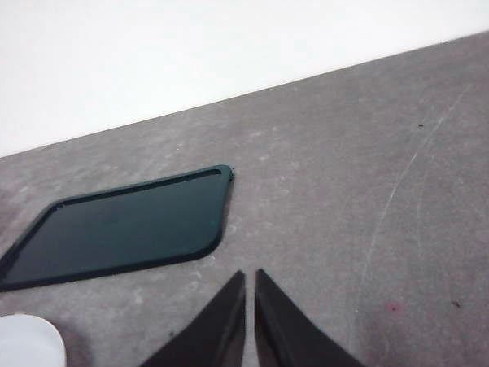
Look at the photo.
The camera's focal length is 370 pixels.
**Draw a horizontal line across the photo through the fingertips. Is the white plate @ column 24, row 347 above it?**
no

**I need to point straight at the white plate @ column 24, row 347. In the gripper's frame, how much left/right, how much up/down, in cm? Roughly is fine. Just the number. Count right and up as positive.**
[-18, -15]

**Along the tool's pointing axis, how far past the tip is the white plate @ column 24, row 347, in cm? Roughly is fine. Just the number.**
13

